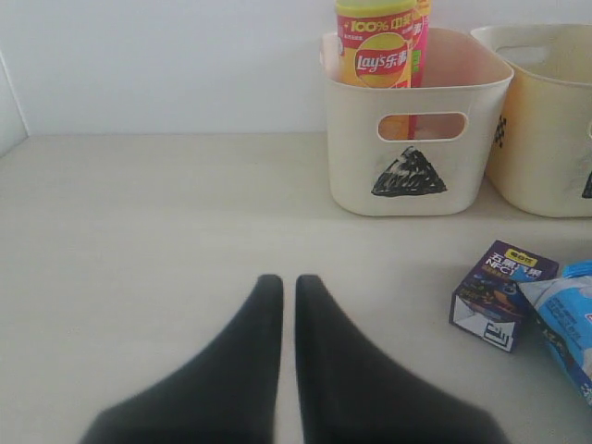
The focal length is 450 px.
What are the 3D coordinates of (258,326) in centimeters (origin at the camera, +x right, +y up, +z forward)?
(-0.7, -2.4, 8.7)

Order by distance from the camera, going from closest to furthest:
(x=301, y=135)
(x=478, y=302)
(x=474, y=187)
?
(x=478, y=302)
(x=474, y=187)
(x=301, y=135)

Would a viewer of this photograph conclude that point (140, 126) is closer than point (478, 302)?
No

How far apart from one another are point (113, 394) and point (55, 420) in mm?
37

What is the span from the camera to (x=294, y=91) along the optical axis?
0.659 metres

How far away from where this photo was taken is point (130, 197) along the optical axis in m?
0.545

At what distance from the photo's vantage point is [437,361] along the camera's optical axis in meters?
0.329

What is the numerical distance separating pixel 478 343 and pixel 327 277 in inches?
5.20

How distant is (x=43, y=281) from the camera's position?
421mm

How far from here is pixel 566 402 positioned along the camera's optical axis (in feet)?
0.973

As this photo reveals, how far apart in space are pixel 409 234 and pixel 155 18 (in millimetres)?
438

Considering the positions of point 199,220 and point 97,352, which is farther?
point 199,220

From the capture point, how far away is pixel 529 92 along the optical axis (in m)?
0.425

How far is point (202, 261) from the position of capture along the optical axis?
17.19 inches

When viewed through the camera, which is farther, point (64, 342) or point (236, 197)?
point (236, 197)

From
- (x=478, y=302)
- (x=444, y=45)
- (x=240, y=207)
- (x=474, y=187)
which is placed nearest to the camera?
(x=478, y=302)

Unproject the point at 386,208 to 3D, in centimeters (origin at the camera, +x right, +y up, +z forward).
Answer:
(9.6, -0.7, 47.5)

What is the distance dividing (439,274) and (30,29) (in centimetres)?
61.7

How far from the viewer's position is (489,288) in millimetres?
343

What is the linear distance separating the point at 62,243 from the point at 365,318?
31.7 cm

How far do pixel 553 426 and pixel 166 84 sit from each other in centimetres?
59.8

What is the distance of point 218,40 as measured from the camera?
0.626 metres

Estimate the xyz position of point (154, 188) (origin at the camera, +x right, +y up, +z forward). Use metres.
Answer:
(-0.173, 0.016, 0.563)
